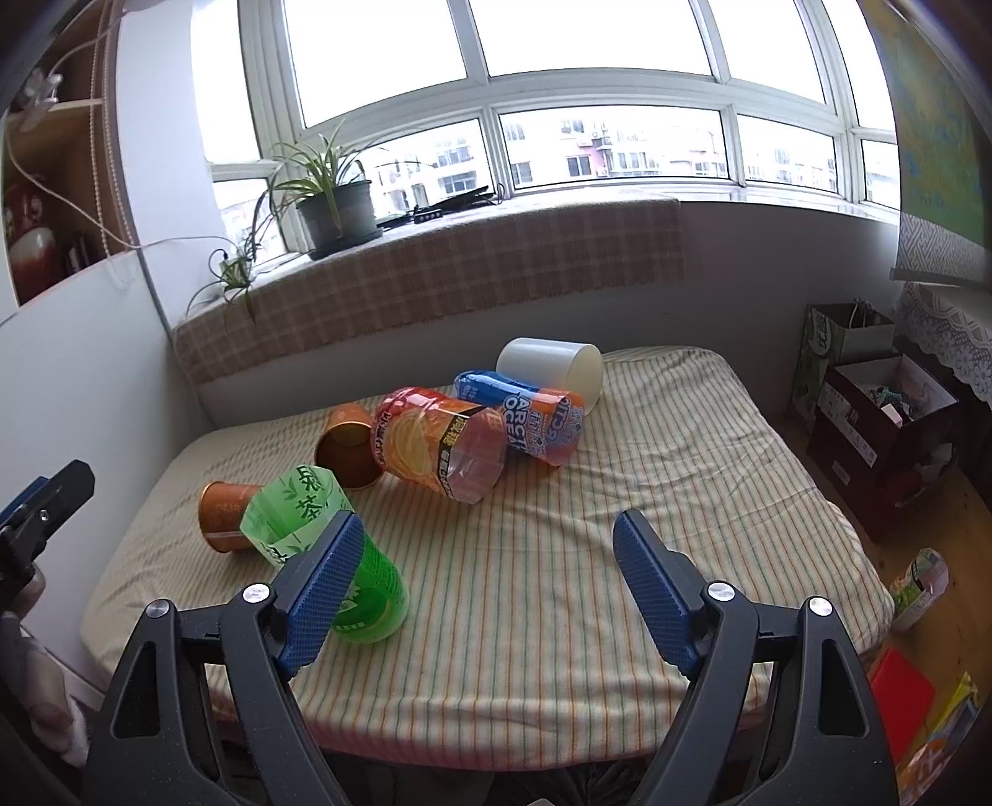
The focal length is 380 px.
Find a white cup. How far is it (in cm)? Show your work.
Position in the image: (539, 362)
Edges: (509, 342), (602, 384)
Apparent size = sqrt((602 - 509)^2 + (384 - 342)^2) = 102 px
Physical size ≈ 10.7 cm
Distance = focal length * physical size / apparent size = 380 * 10.7 / 102 = 39.9 cm
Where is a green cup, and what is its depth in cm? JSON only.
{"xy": [294, 508], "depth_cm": 20.3}
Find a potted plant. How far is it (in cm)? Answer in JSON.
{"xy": [332, 197], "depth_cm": 51.3}
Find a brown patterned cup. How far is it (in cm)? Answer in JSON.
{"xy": [222, 502], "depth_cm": 28.4}
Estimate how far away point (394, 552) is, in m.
0.29
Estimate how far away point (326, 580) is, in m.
0.08
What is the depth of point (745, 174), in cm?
99.6
